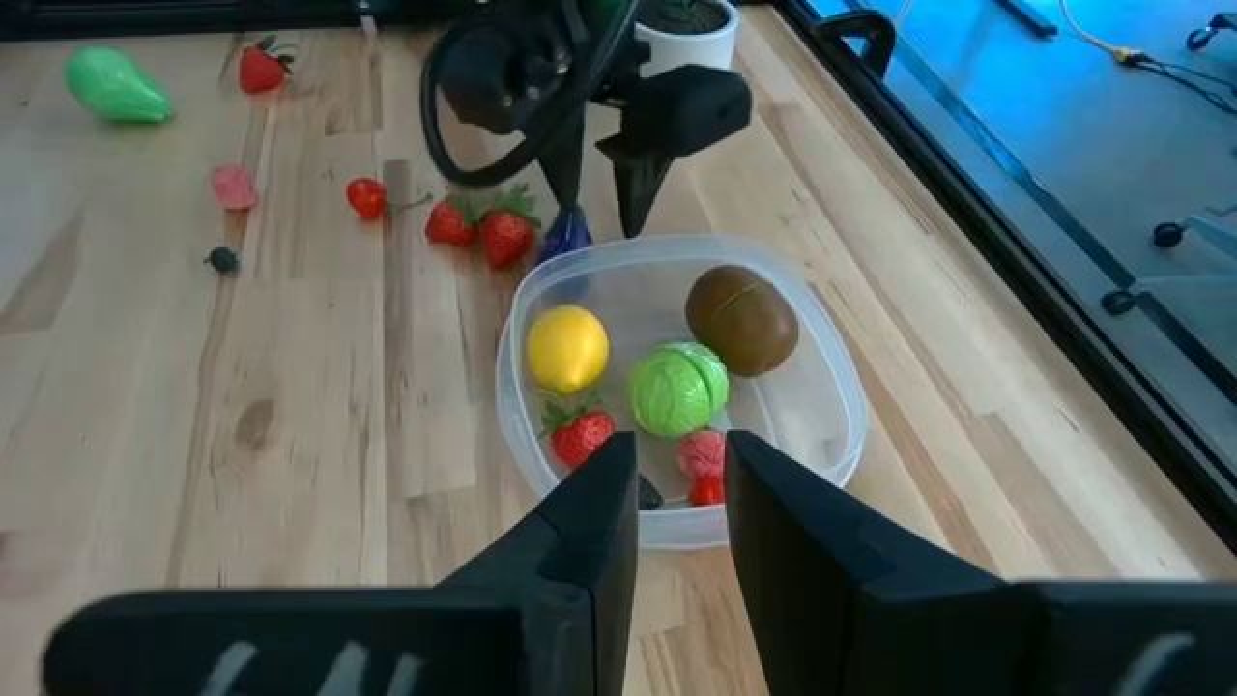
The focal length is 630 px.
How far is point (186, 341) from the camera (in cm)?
35.3
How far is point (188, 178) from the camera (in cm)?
44.2
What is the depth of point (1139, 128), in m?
2.464
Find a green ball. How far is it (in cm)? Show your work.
Pixel: (681, 383)
Edges: (632, 404), (726, 373)
Apparent size = sqrt((726 - 632)^2 + (404 - 373)^2) = 99 px
Actual size ≈ 4.9 cm
Depth = focal length * actual size / apparent size = 630 * 4.9 / 99 = 31.2 cm
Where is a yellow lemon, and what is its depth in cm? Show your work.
Pixel: (569, 345)
Edges: (528, 362), (605, 336)
Apparent size = sqrt((605 - 528)^2 + (362 - 336)^2) = 81 px
Actual size ≈ 4.1 cm
Depth = focal length * actual size / apparent size = 630 * 4.1 / 81 = 31.9 cm
